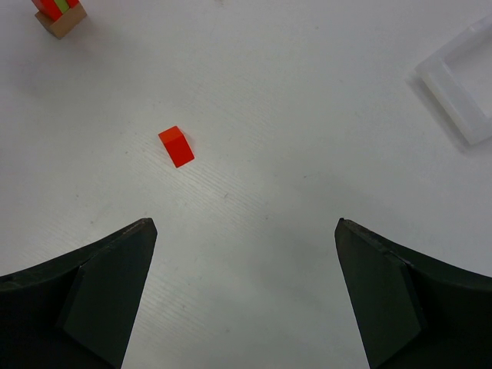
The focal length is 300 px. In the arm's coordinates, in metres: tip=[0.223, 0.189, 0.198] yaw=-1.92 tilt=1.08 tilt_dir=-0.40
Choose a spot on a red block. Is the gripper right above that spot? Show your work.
Red block: at (173, 138)
Going straight down, the gripper lands at: (232, 240)
Gap right in the picture ~ -0.067 m
Gap up in the picture ~ 0.112 m
Picture right, in the arm's axes = (cos(yaw), sin(yaw)) = (cos(-1.92), sin(-1.92)) = (-0.342, -0.940)
Picture up, in the arm's axes = (-sin(yaw), cos(yaw)) = (0.940, -0.342)
Move = gap right * picture right + gap up * picture up = -0.067 * (-0.342, -0.940) + 0.112 * (0.940, -0.342) = (0.128, 0.025) m
Target = tip + move = (0.223, 0.189) + (0.128, 0.025) = (0.351, 0.214) m
Distance to move = sqrt(0.128**2 + 0.025**2) = 0.130 m
Lined up (within 0.02 m)? 0.130 >= 0.02, so no
